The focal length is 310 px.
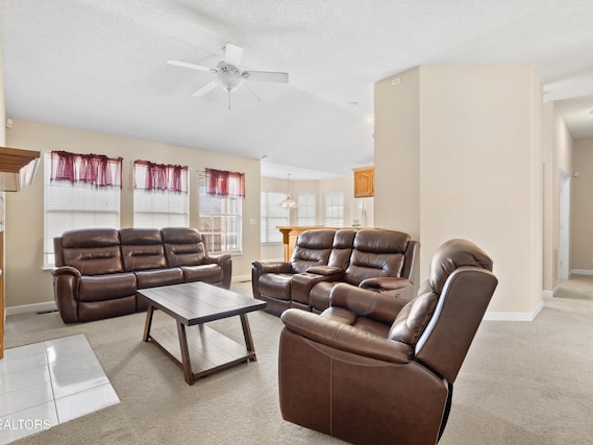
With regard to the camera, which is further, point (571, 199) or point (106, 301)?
point (571, 199)

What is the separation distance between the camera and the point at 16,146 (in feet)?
13.4

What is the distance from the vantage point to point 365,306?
240 centimetres

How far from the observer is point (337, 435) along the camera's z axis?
1603mm

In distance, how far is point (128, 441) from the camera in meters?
1.65

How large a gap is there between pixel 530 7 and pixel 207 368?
13.1ft

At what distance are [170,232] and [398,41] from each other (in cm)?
407

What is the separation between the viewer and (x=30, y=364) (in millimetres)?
2518

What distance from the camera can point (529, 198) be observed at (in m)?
3.68

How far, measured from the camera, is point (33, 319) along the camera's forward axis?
12.2 ft

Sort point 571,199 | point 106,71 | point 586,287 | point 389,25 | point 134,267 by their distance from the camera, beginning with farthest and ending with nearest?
1. point 571,199
2. point 586,287
3. point 134,267
4. point 106,71
5. point 389,25

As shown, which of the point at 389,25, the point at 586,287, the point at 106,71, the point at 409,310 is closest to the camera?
the point at 409,310

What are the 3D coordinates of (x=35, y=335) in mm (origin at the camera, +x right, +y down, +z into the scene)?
(-2691, 1162, 3180)

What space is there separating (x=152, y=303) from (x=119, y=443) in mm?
1224

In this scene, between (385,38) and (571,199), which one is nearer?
(385,38)

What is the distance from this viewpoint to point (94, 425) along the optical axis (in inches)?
69.8

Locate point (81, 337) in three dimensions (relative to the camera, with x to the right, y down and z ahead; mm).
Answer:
(-2165, 1154, 3114)

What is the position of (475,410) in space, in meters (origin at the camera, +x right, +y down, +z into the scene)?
(1.10, 1.16, 1.96)

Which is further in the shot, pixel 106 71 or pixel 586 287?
pixel 586 287

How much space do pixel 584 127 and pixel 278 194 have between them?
7.12 m

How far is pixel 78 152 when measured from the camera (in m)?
4.58

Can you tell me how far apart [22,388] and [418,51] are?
4605mm

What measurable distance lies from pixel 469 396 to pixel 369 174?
5.21 m
